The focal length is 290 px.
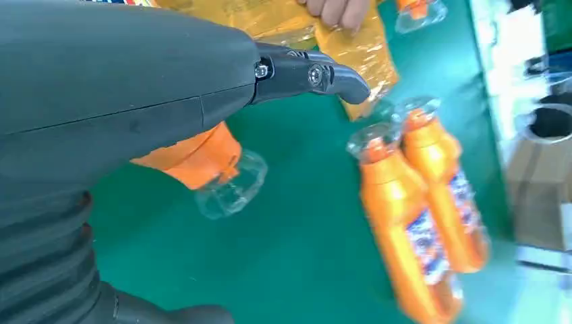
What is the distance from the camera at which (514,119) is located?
702 millimetres

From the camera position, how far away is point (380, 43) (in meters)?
0.392

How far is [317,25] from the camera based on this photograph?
12.97 inches

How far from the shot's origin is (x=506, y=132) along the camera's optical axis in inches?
27.13

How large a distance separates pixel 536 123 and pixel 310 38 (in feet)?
2.288

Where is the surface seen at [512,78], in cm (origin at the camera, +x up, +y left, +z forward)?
(20.8, -54.2, 69.7)

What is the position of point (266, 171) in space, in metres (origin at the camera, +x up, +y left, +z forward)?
(-0.007, 0.025, 0.295)

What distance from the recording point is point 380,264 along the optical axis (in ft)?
1.366

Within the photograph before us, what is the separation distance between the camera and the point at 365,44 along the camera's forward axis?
1.229ft

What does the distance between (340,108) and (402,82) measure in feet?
0.475

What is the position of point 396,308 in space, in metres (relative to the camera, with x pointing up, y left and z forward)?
(-0.225, -0.164, 0.444)

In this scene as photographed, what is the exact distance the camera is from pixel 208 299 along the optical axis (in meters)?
0.258

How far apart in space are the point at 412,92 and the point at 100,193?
0.435 meters

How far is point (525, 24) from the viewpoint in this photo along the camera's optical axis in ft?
2.417

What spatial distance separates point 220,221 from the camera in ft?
0.869
